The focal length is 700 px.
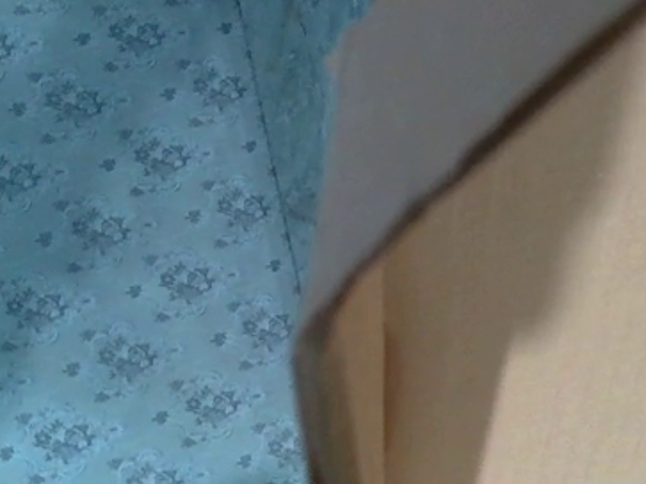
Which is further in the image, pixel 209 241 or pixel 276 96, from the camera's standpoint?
pixel 209 241

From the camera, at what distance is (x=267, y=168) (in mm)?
685

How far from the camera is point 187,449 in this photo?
2.057ft

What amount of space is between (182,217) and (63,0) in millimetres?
220

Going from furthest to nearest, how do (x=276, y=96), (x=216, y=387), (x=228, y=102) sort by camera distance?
(x=228, y=102)
(x=216, y=387)
(x=276, y=96)

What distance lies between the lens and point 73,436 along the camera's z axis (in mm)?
606

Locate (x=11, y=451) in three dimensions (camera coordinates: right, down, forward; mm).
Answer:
(-265, 178, 592)

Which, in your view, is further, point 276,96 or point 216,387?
point 216,387

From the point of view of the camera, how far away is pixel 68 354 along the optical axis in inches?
24.21

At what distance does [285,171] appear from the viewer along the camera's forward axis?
0.602 metres

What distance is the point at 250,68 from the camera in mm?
696

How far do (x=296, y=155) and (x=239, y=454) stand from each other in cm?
28.2

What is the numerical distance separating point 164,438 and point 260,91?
323 millimetres

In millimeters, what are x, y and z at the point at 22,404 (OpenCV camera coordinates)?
(-257, 140, 599)

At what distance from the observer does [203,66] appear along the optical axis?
2.246ft

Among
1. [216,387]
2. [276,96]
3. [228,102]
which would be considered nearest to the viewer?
[276,96]

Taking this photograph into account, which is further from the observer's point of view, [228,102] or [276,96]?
[228,102]

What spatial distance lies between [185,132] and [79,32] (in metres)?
0.127

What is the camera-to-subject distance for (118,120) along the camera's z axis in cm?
65.7

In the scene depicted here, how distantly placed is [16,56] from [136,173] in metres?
0.141

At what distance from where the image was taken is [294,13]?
50.1 centimetres

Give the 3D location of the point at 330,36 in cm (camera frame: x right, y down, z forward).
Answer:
(0.5, -12.5, 43.9)

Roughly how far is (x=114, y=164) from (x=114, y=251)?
80mm
